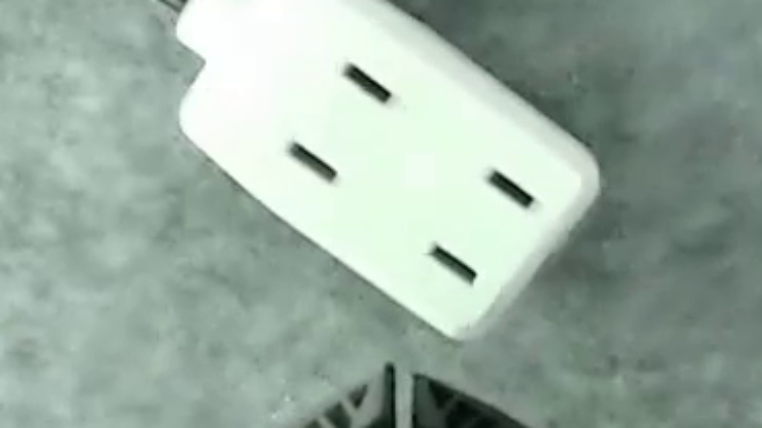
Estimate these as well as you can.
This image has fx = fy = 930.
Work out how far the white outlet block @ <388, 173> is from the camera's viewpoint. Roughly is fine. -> approx. 111 millimeters
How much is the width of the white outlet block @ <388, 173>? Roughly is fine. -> approx. 29 millimeters
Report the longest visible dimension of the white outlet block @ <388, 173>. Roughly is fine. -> approx. 51 millimeters
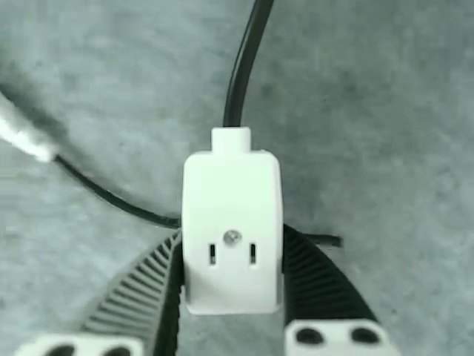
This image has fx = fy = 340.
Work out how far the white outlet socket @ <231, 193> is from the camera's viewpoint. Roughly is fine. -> approx. 103 millimeters
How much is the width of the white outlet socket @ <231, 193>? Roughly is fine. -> approx. 31 millimeters
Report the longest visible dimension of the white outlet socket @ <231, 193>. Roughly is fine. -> approx. 57 millimeters
